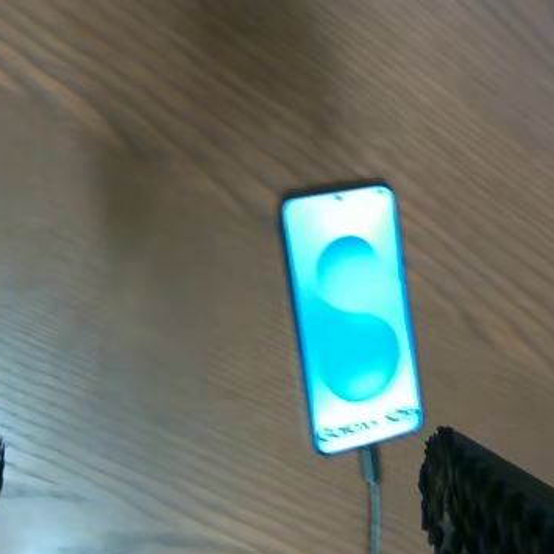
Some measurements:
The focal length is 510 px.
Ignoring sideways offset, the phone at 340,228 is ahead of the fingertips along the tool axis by 21.3 centimeters.
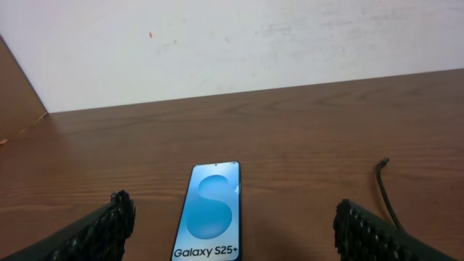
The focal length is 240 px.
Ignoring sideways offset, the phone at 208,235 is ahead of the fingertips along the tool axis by 11.2 centimeters.
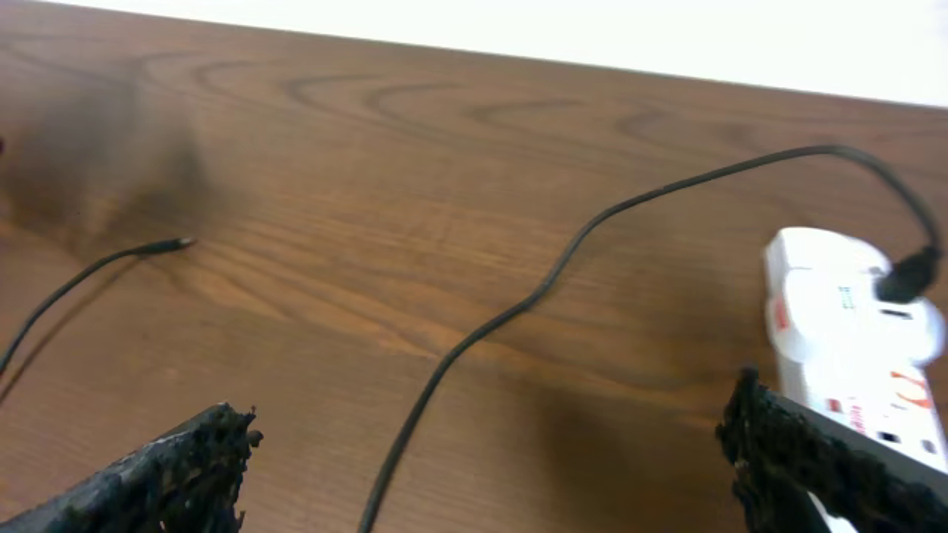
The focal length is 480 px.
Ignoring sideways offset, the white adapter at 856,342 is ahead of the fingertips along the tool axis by 12.9 centimeters.
